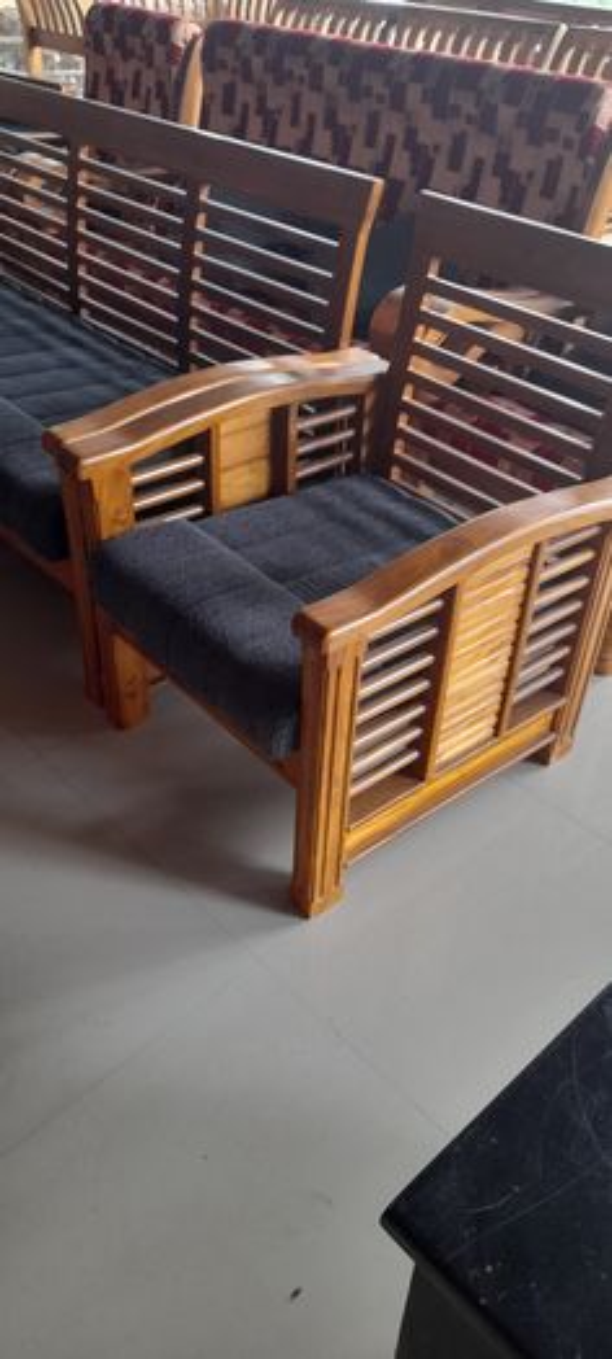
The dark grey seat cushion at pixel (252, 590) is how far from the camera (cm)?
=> 233.6 centimetres
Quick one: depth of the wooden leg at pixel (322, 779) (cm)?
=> 220.7 centimetres
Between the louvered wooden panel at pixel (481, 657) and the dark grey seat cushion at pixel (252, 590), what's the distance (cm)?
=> 41.3 centimetres
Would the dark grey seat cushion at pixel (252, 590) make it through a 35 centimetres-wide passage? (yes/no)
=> no
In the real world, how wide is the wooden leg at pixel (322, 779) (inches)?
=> 3.2 inches
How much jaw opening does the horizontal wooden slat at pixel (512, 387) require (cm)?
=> 3.5 centimetres
